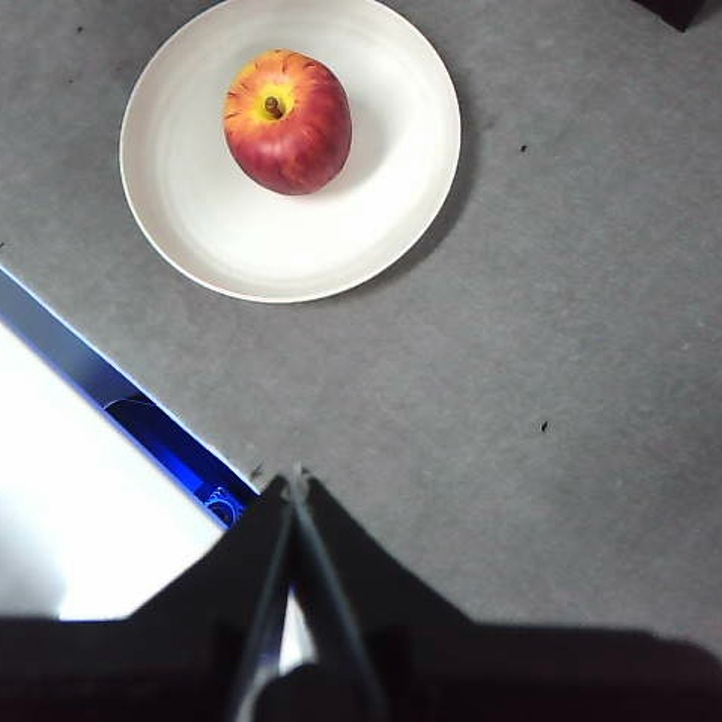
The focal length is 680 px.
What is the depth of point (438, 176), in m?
0.391
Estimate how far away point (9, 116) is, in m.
0.448
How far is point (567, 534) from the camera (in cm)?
36.1
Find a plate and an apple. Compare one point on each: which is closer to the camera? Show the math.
Plate: at (248, 241), depth ≈ 40.8 cm
Apple: at (285, 106), depth ≈ 36.1 cm
Depths: 36.1 < 40.8
Closer: apple
